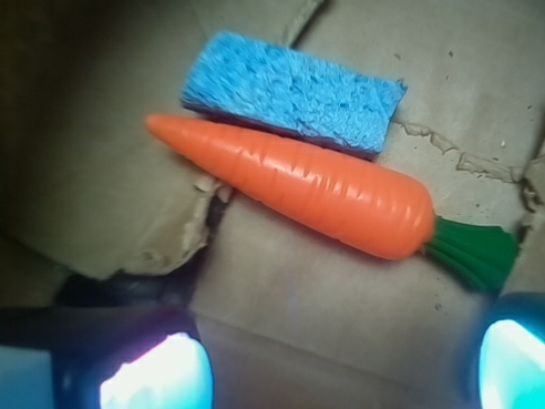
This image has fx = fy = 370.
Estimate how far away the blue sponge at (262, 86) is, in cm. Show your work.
Actual span ≈ 6.4 cm
Endpoints: (193, 67), (389, 122)
Apparent span = √((389 - 193)² + (122 - 67)²) = 204 px
Depth = focal length · actual span / apparent span = 370 · 6.4 / 204 = 11.6 cm
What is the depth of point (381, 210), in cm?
11.2
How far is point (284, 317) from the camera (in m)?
0.13
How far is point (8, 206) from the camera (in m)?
0.13
